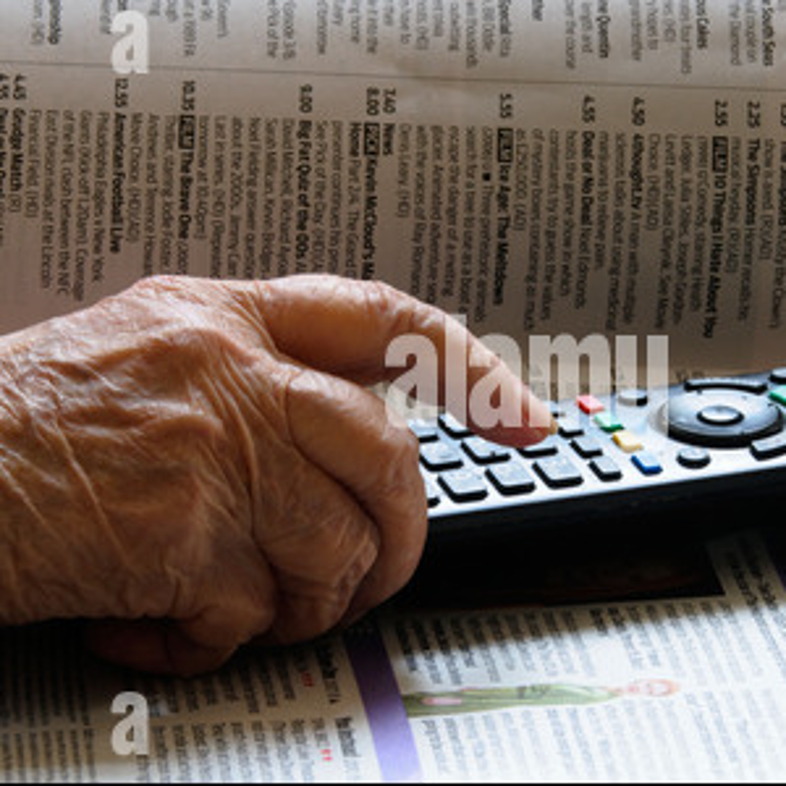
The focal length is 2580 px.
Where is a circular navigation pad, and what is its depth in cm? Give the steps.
Position in the image: (721, 417)
Endpoints: (666, 417), (782, 420)
Size in the image = sqrt((782 - 666)^2 + (420 - 417)^2) = 116 px
Real size ≈ 3.1 cm
Distance = focal length * real size / size in the image = 2580 * 3.1 / 116 = 68.9 cm
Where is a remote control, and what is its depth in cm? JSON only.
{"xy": [721, 454], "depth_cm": 67.2}
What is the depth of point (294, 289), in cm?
63.0
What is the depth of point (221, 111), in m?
0.743
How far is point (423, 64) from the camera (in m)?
0.747
